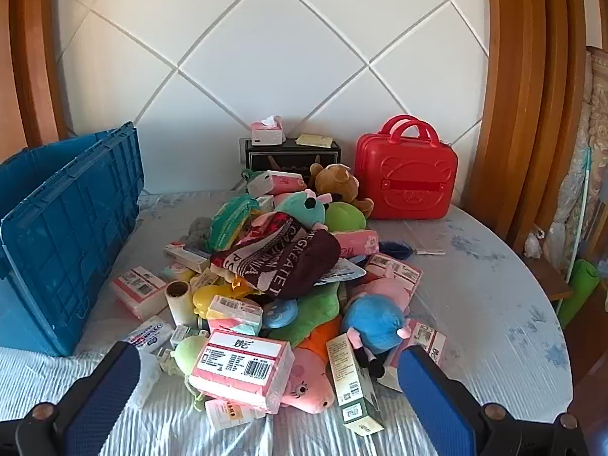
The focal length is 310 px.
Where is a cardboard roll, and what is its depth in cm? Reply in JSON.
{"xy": [178, 301], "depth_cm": 49.9}
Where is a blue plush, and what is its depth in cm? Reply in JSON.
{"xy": [375, 323], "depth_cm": 42.9}
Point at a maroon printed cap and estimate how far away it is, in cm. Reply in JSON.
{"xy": [297, 260], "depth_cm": 48.8}
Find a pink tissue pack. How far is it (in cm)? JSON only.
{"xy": [241, 366], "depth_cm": 37.5}
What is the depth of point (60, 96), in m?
0.80
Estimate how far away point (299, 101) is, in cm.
89.3
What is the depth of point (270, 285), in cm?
45.5
